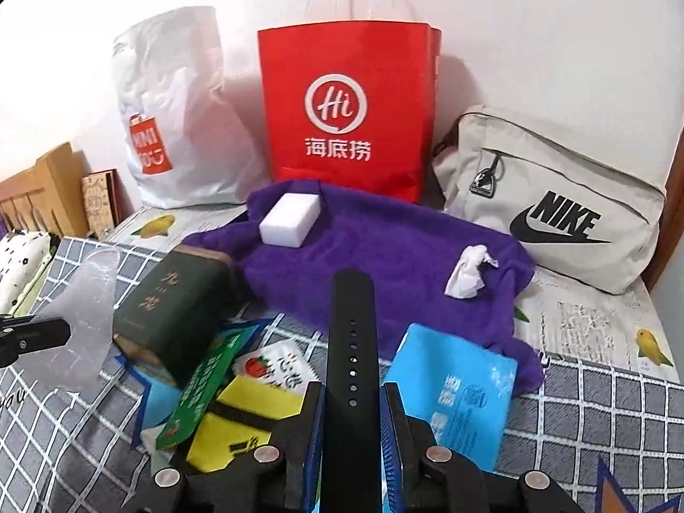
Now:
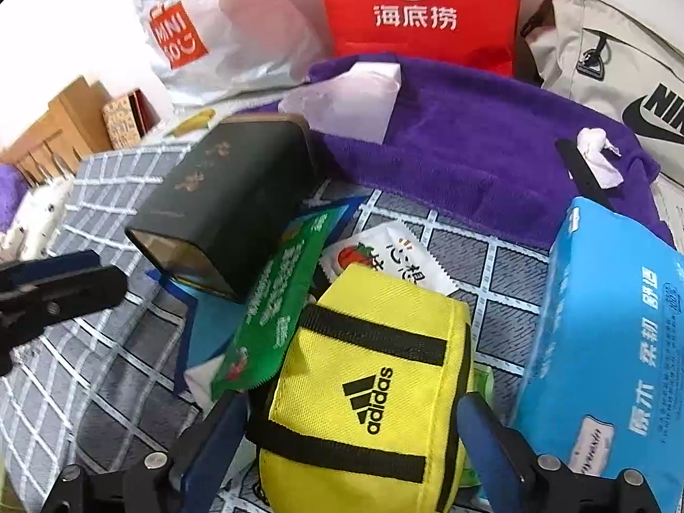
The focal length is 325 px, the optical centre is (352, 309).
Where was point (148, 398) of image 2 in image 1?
[113, 448]
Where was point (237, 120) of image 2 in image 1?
[185, 251]
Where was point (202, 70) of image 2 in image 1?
[166, 182]
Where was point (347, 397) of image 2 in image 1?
[231, 452]
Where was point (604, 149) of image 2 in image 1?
[482, 263]
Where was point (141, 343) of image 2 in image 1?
[109, 409]
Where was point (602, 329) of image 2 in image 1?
hidden
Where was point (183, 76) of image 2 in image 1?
[151, 182]
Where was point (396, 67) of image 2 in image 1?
[314, 200]
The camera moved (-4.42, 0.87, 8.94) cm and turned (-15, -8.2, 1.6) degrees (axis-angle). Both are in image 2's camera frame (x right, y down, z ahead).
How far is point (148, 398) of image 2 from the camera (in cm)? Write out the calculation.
In image 1: (113, 448)
Lens distortion: too large to triangulate
Depth ≈ 16.6 cm
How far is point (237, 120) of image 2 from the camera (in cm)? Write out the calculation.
In image 1: (185, 251)
Lens distortion: too large to triangulate
Depth ≈ 19.7 cm
